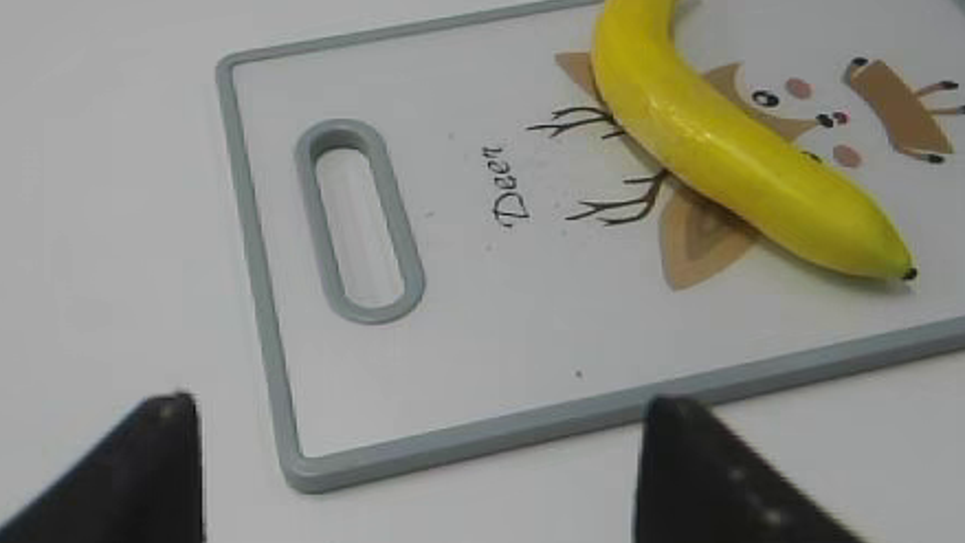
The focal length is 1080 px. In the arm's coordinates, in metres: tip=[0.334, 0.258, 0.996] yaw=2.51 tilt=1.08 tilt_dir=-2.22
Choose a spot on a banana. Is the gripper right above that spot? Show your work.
Banana: pixel (684, 124)
Where the gripper would land: below the picture
Gap right in the picture ≈ 0.118 m
Gap up in the picture ≈ 0.256 m
Picture right, in the arm's axes = (cos(yaw), sin(yaw)) = (cos(2.51), sin(2.51)) = (-0.807, 0.590)
Picture up, in the arm's axes = (-sin(yaw), cos(yaw)) = (-0.590, -0.807)
Move = gap right × picture right + gap up × picture up = 0.118 × (-0.807, 0.590) + 0.256 × (-0.590, -0.807) = (-0.246, -0.137) m
Target = tip + move = (0.334, 0.258) + (-0.246, -0.137) = (0.088, 0.121) m
Distance to move = √((-0.246)² + (-0.137)²) = 0.282 m
Lined up (within 0.02 m)? 0.282 ≥ 0.02, so no
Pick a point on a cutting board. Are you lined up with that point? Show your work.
Cutting board: pixel (484, 278)
Where the gripper would land: below the picture
Gap right in the picture ≈ 0.037 m
Gap up in the picture ≈ 0.203 m
Picture right, in the arm's axes = (cos(yaw), sin(yaw)) = (cos(2.51), sin(2.51)) = (-0.807, 0.590)
Picture up, in the arm's axes = (-sin(yaw), cos(yaw)) = (-0.590, -0.807)
Move = gap right × picture right + gap up × picture up = 0.037 × (-0.807, 0.590) + 0.203 × (-0.590, -0.807) = (-0.150, -0.142) m
Target = tip + move = (0.334, 0.258) + (-0.150, -0.142) = (0.184, 0.116) m
Distance to move = √((-0.150)² + (-0.142)²) = 0.207 m
Lined up (within 0.02 m)? 0.207 ≥ 0.02, so no
